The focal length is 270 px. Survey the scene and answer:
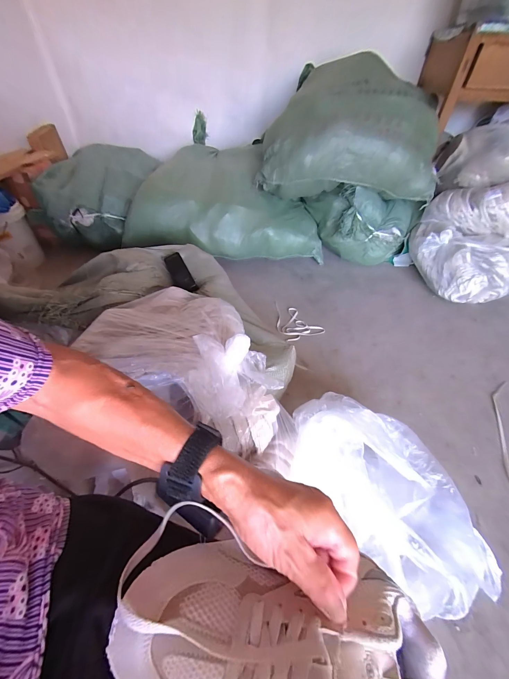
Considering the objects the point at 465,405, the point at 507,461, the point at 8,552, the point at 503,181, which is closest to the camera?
the point at 8,552

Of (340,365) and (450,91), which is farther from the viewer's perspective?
(450,91)

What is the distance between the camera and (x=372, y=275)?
1.269 metres

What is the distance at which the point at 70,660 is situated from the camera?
0.197 metres

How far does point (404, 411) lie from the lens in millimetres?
773

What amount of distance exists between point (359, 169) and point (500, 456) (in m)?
1.122

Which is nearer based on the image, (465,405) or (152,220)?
(465,405)

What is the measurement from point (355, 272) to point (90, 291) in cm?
110.7

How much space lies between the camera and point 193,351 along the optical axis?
18.63 inches

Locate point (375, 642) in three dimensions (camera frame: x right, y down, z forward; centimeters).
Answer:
(8.4, 21.1, 19.0)

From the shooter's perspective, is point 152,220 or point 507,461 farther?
point 152,220

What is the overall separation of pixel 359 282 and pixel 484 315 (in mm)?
491

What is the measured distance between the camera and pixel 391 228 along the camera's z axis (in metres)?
1.221

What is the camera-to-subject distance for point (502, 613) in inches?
19.66

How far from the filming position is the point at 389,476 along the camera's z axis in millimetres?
578

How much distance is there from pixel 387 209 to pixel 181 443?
139.9cm

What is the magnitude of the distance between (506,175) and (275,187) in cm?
93.3

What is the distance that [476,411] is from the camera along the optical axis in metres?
0.775

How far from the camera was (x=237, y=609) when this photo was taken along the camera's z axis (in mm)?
203

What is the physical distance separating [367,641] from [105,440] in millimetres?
244

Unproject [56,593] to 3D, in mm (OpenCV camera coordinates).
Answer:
(-148, 189, 203)

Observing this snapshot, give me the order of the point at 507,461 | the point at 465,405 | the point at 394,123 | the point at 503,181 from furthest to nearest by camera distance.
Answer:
the point at 503,181 → the point at 394,123 → the point at 465,405 → the point at 507,461

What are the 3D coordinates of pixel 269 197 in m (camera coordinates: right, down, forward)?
(0.075, -0.707, 1.354)
